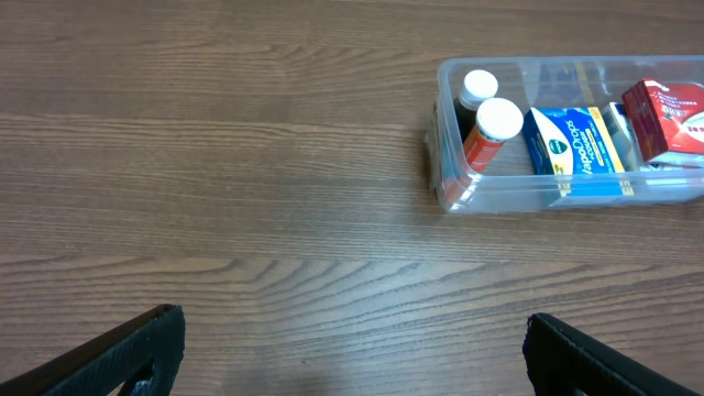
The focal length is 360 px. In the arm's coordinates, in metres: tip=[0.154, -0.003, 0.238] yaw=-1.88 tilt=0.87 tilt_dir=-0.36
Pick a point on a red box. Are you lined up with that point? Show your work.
Red box: pixel (663, 106)
Where the gripper would land, going straight down: (332, 346)
Gap right in the picture ≈ 0.321 m
Gap up in the picture ≈ 0.224 m
Picture right, in the arm's axes = (cos(yaw), sin(yaw)) = (cos(-1.88), sin(-1.88)) = (-0.304, -0.953)
Picture up, in the arm's axes = (-sin(yaw), cos(yaw)) = (0.953, -0.304)
Move = gap right × picture right + gap up × picture up = 0.321 × (-0.304, -0.953) + 0.224 × (0.953, -0.304) = (0.116, -0.374) m
Target = tip + move = (0.154, -0.003) + (0.116, -0.374) = (0.270, -0.377) m
Length of the move = √(0.116² + (-0.374)²) = 0.392 m
Lined up (within 0.02 m)? 0.392 ≥ 0.02, so no
